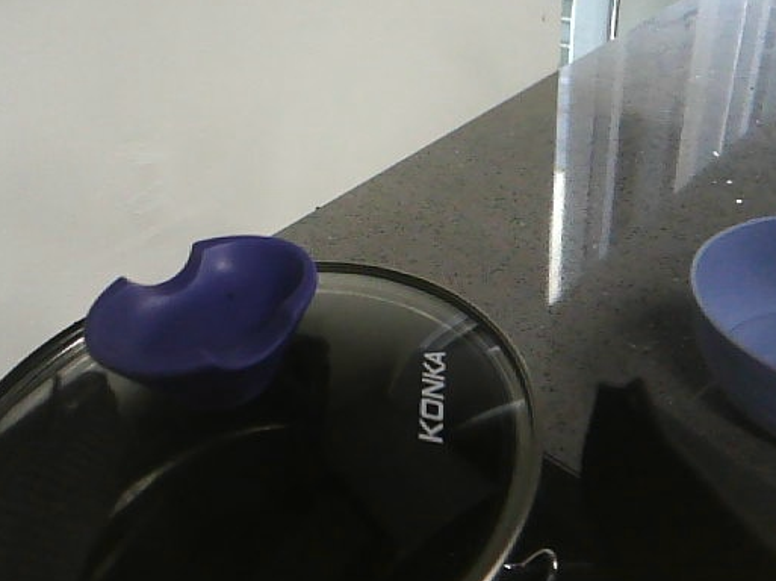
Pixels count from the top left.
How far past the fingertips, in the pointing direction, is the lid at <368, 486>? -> The lid at <368, 486> is 0.058 m ahead.
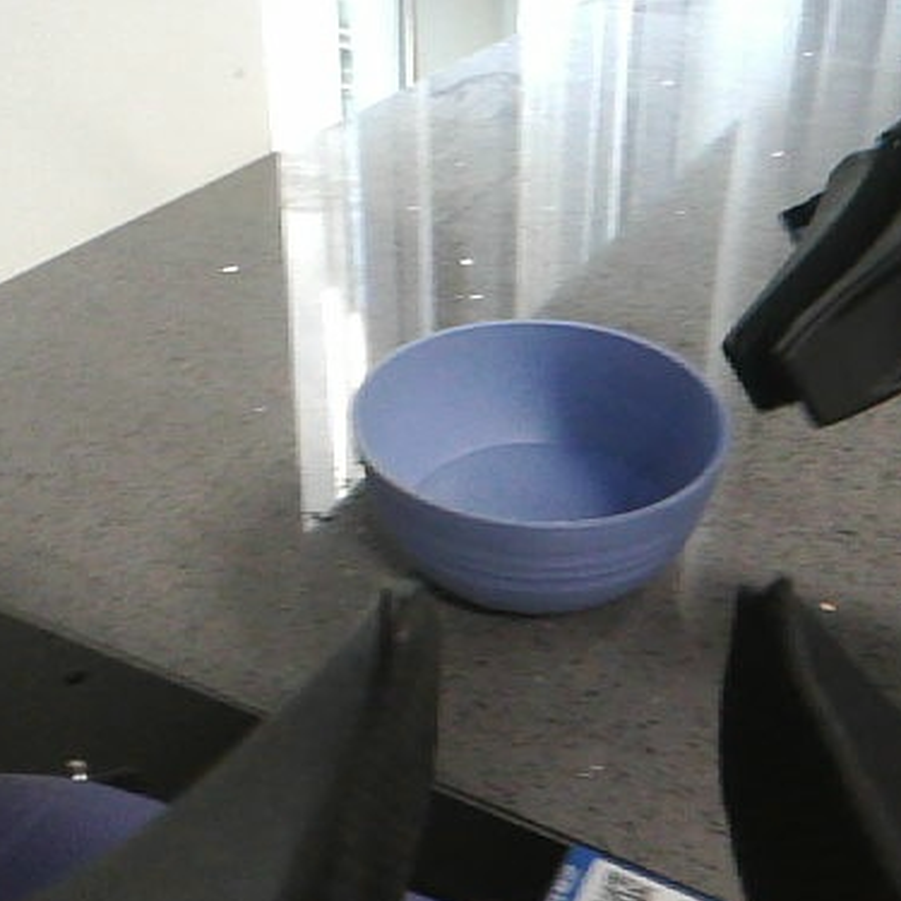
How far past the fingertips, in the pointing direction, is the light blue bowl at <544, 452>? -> The light blue bowl at <544, 452> is 0.386 m ahead.
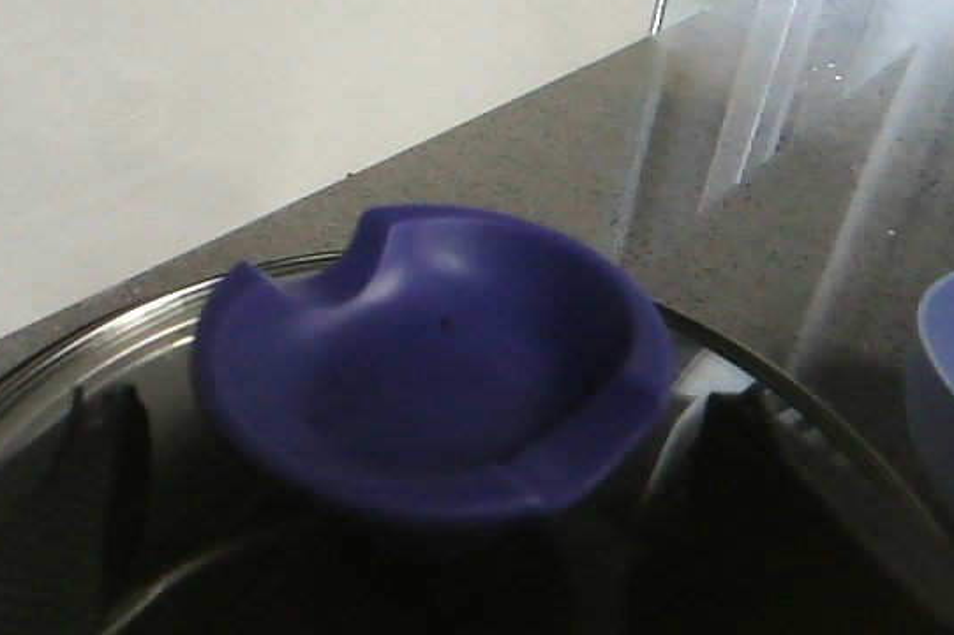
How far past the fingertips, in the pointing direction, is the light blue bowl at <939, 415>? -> The light blue bowl at <939, 415> is 0.159 m ahead.
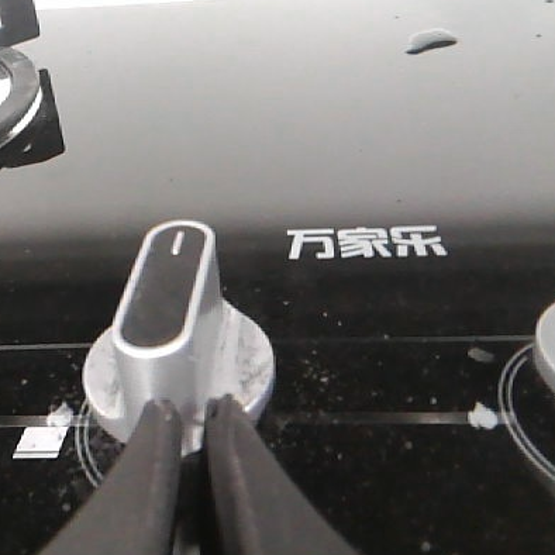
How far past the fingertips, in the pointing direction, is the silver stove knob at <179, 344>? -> The silver stove knob at <179, 344> is 0.020 m ahead.
